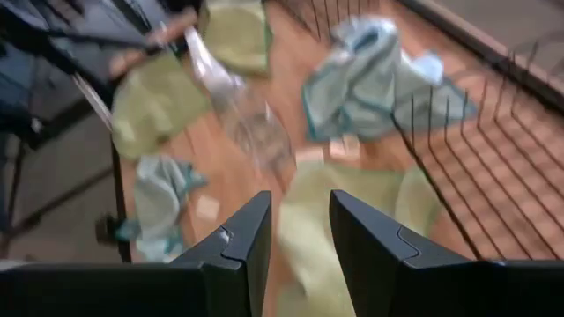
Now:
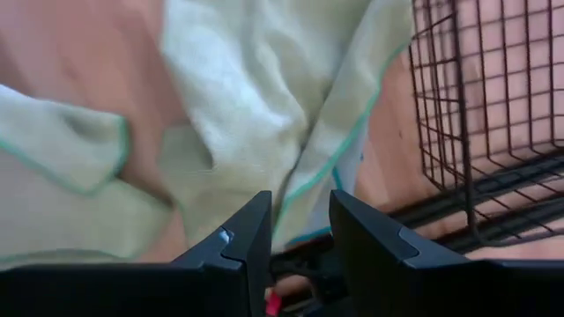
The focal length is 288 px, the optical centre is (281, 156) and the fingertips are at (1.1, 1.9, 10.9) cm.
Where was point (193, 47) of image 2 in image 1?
[294, 229]
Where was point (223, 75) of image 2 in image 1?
[311, 241]
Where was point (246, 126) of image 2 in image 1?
[327, 270]
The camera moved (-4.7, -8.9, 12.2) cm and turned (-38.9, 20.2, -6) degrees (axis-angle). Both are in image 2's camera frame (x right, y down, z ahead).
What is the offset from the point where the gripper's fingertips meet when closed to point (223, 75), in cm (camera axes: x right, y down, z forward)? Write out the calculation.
Match in image 1: (311, 241)
Lens distortion: small
With the camera's turn undone = (311, 241) rotated by (38.9, -20.2, 6) degrees = (204, 31)
Shift in y = 31 - 75 = -44 px
Pixels from centre = 31 - 156 = -125 px
Depth = (focal length * move down - pixels from centre * move ahead) / shift = (288 * (-8.9) - (-125) * 12.2) / (-44) = (-2563.2 - (-1525)) / (-44) = -1038.2 / (-44) = 23.6 cm
Right of the camera = (x - centre x) * depth / focal length = (223 - 281) * 23.6 / 288 = -4.8 cm
Down from the camera = (y - centre y) * depth / focal length = (75 - 156) * 23.6 / 288 = -6.6 cm
From the fingertips = (right, down, depth) - fingertips = (-4.8, -6.6, 23.6) - (1.1, 1.9, 10.9) = (-5.9, -8.5, 12.7) cm
Would the fingertips close on that exact spot? no
